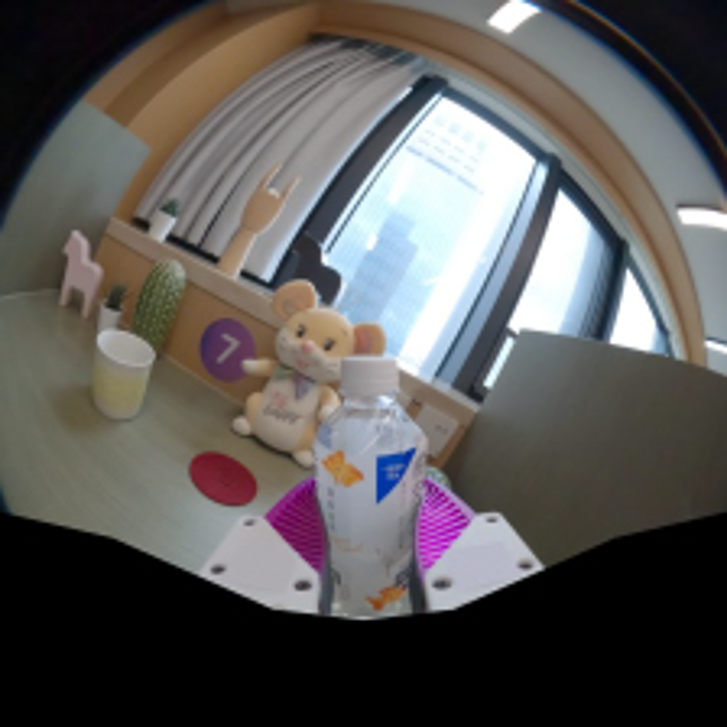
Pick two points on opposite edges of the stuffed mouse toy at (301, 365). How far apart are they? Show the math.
Actual size ≈ 22.6 cm
Opposite edges: (257, 437), (334, 313)
Size in the image = √((334 - 257)² + (437 - 313)²) = 146 px
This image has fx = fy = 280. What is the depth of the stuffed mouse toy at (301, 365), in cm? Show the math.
Distance from the camera = focal length × actual size / size in the image = 280 × 22.6 / 146 = 43.3 cm
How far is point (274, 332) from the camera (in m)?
0.491
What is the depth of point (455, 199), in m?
1.095
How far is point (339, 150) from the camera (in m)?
0.762
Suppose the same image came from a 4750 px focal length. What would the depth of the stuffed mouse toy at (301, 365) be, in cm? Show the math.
Distance from the camera = focal length × actual size / size in the image = 4750 × 22.6 / 146 = 735.3 cm
